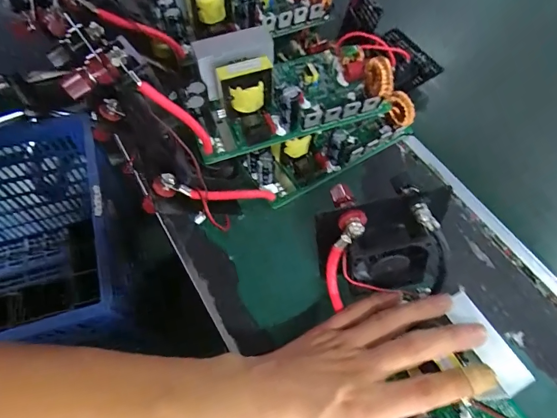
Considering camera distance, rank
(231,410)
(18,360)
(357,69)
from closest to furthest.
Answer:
1. (231,410)
2. (18,360)
3. (357,69)

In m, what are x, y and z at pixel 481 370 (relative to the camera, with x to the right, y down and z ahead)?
(0.131, 0.105, 0.241)

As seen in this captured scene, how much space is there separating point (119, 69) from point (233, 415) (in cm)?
24.4

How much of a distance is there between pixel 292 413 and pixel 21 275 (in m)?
1.060

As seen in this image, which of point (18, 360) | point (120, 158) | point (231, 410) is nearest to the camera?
point (231, 410)

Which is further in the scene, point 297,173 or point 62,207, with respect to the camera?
point 62,207

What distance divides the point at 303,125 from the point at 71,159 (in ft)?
2.745

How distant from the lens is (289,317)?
1.066 ft

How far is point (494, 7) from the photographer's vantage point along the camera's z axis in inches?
32.83

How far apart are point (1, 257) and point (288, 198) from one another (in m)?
1.100

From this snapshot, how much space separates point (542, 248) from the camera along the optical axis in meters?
1.189

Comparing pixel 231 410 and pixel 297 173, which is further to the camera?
pixel 297 173

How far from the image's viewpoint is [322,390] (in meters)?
0.246

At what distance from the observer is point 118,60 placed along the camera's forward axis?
9.78 inches

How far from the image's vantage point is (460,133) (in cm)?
112.8

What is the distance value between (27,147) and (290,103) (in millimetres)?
834

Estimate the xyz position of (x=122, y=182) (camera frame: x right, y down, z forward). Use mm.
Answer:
(-446, -76, 1068)

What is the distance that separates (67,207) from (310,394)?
3.448ft

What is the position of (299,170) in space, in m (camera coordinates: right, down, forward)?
(0.022, -0.039, 0.385)

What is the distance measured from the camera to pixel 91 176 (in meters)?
1.022

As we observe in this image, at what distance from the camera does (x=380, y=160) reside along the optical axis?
1.316ft

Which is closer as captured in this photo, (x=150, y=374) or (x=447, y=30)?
(x=150, y=374)

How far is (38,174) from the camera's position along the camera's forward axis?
3.157 ft
